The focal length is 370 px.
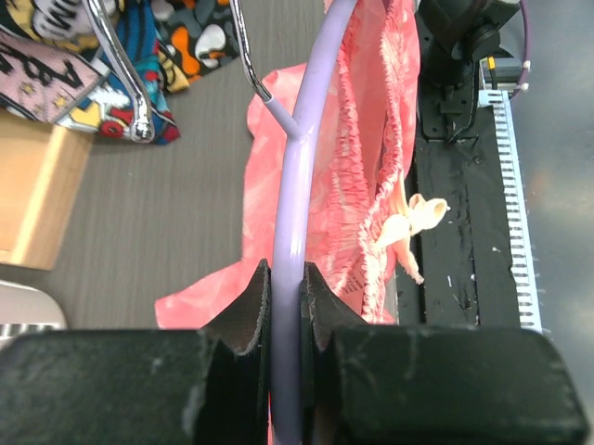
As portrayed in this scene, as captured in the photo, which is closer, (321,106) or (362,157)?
(321,106)

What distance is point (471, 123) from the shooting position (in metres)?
0.450

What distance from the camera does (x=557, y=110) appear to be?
473mm

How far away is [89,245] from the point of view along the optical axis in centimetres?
46.1

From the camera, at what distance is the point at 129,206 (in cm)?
47.2

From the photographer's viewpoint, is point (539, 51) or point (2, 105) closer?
point (2, 105)

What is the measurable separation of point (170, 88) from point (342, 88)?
36.6cm

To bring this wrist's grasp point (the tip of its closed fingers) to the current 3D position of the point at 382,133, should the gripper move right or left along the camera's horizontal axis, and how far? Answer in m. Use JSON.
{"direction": "right", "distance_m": 0.049}

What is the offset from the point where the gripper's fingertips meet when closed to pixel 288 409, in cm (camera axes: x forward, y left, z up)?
(-4.1, 0.0, -3.7)

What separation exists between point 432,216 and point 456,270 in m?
0.231

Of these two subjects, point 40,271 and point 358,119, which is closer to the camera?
point 358,119

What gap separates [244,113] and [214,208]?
0.139 meters

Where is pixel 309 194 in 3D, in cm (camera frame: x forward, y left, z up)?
(12.2, -0.4, 1.0)

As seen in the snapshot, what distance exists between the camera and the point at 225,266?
44.4 centimetres

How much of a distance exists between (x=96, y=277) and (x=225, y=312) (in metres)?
0.427

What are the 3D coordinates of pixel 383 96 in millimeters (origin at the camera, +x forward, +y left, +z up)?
(194, -46, 68)

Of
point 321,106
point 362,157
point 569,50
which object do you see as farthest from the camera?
point 569,50

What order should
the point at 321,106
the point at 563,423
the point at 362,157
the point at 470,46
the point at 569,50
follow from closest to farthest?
the point at 563,423 → the point at 321,106 → the point at 362,157 → the point at 470,46 → the point at 569,50

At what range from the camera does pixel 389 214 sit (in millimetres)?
196

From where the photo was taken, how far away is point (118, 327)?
0.432 m

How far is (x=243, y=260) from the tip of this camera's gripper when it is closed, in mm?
290

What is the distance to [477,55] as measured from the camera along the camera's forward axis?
1.243 ft

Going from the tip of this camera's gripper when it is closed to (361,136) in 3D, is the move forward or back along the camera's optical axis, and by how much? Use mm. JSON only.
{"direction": "forward", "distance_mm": 54}

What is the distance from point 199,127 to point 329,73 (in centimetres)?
39.3

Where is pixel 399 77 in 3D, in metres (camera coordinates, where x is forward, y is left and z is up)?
(0.206, -0.058, 0.083)

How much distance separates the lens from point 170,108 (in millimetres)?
506

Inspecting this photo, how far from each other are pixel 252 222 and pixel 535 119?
1.284ft
